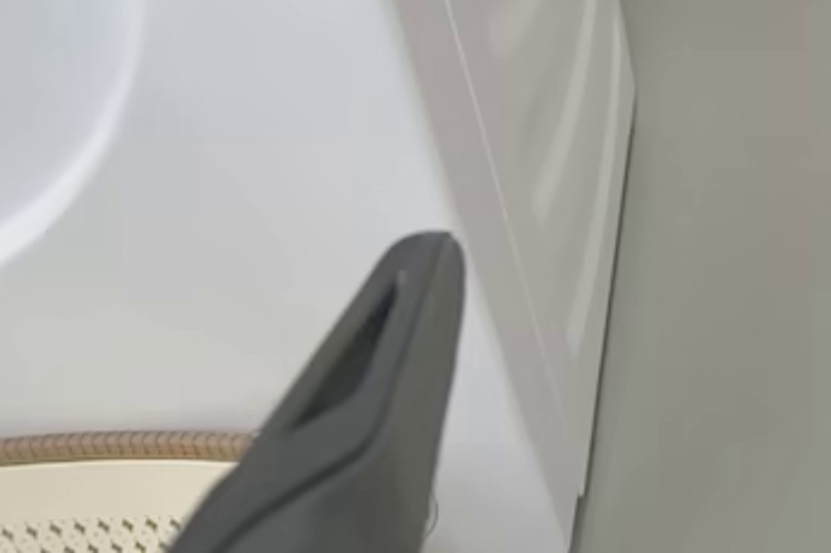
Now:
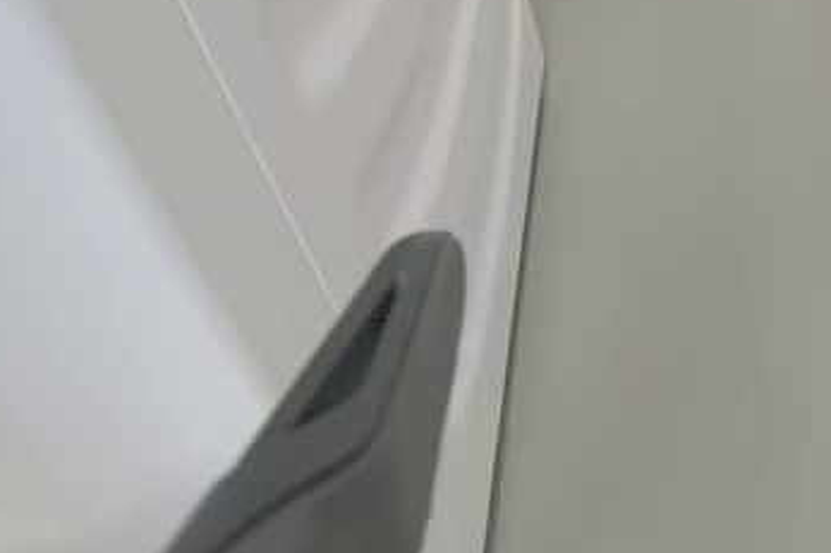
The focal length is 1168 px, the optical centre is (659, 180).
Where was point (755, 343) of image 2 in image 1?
[816, 318]
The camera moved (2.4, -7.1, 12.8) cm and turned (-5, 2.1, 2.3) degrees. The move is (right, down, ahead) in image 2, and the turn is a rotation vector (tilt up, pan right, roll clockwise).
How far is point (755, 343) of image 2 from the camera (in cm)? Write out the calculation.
Same point in image 1: (816, 318)
Lens distortion: small
Corrected for the turn = (816, 318) rotated by (5, -2.1, -2.3) degrees = (775, 210)
Disparity in y = 210 − 343 = -133 px
Pixels from centre = 210 − 180 = 30 px
Depth = (focal length × move down − pixels from centre × move ahead) ÷ disparity = (1168 × (-7.1) − 30 × 12.8) ÷ (-133) = (-8292.8 − 384) ÷ (-133) = -8676.8 ÷ (-133) = 65.2 cm
